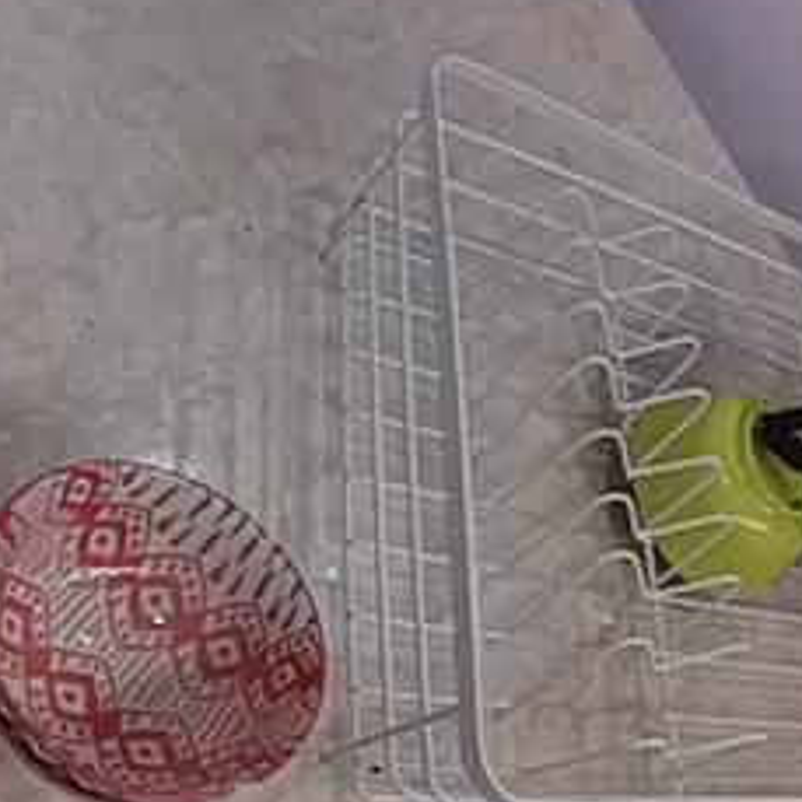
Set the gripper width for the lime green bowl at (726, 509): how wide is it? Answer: 7.2 cm
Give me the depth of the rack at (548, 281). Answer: 67.4 cm
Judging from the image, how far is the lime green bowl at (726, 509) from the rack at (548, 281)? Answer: 16.7 cm
